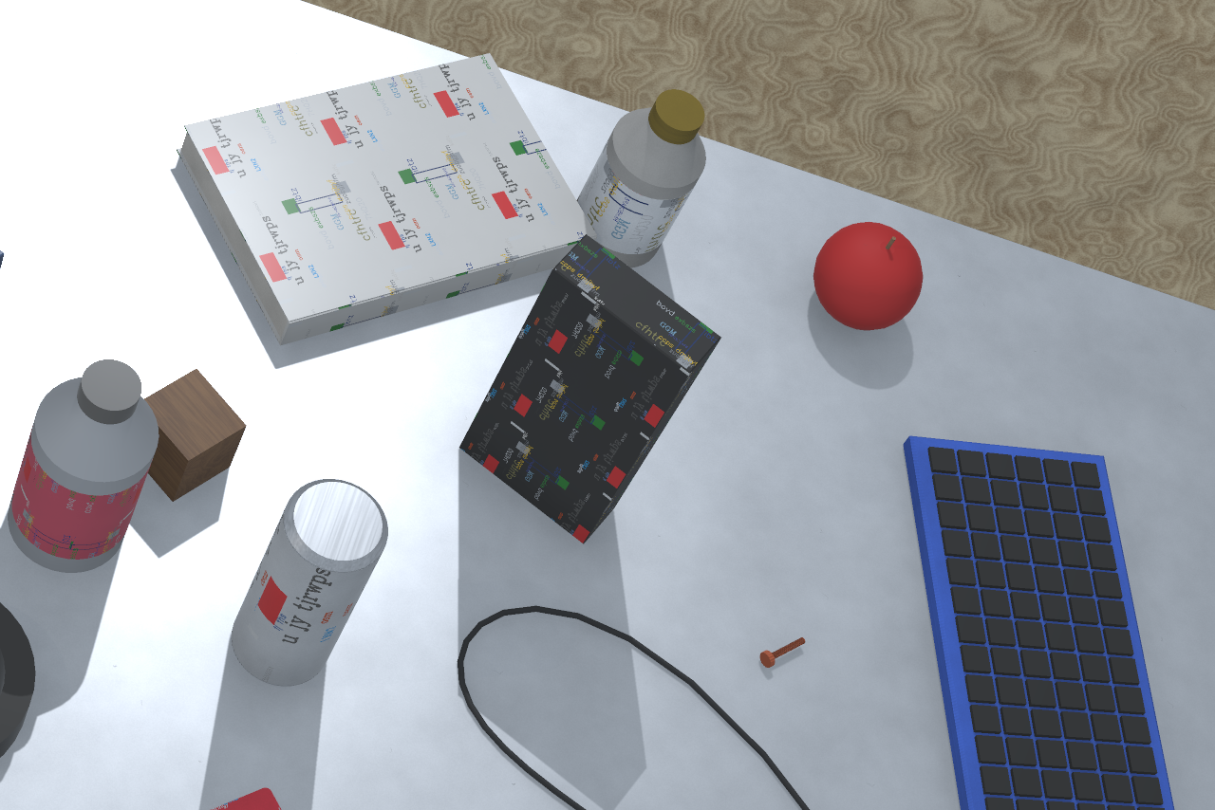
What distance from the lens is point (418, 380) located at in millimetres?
1659

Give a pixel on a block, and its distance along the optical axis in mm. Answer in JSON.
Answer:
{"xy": [192, 434], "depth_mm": 1540}

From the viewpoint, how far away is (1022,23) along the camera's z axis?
2.11 m

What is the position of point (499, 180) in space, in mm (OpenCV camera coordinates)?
(-64, -134, 1725)

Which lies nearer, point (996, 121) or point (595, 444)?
point (595, 444)

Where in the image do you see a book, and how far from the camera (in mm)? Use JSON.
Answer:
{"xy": [383, 195], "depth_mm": 1691}

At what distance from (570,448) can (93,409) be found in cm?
28.3

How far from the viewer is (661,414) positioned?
1524 mm

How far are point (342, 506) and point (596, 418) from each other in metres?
0.18

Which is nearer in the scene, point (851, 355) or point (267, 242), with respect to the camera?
point (267, 242)

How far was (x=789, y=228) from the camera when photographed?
180.9cm

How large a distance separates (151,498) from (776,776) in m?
0.37

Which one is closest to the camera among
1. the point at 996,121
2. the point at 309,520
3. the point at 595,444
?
the point at 309,520

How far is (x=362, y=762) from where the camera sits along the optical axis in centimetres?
151.8

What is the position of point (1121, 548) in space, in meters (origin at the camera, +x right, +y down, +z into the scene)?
(0.308, 0.086, 1.738)

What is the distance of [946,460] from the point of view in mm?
1727

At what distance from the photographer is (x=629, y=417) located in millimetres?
1540

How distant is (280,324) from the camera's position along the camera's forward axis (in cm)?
163.9

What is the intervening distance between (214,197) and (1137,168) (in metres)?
0.84
